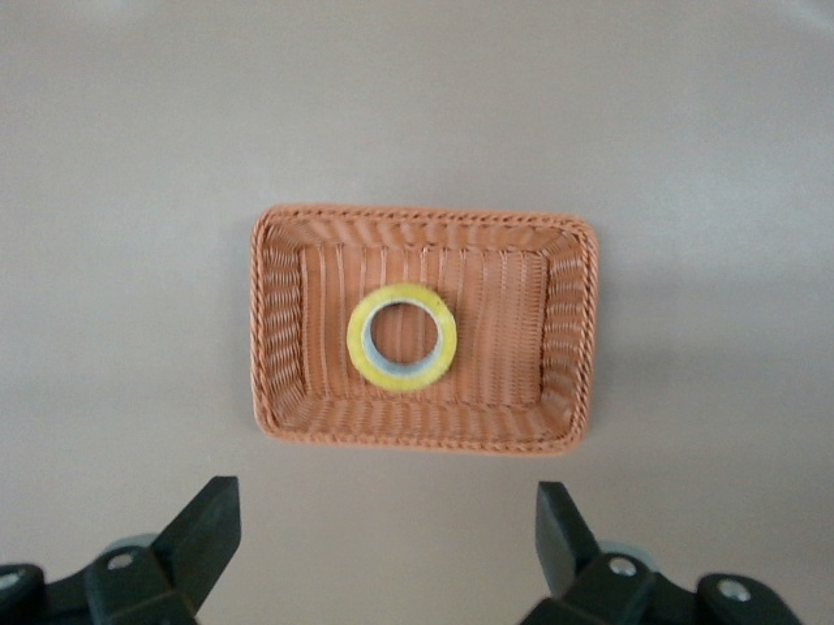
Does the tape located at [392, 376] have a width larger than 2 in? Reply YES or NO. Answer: YES
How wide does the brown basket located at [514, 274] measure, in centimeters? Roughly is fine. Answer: 24 cm
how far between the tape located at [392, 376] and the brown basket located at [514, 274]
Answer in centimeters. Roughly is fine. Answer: 17 cm
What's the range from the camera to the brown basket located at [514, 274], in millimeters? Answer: 555 mm
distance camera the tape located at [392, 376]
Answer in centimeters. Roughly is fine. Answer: 54 cm
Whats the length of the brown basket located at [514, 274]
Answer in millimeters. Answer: 345 mm
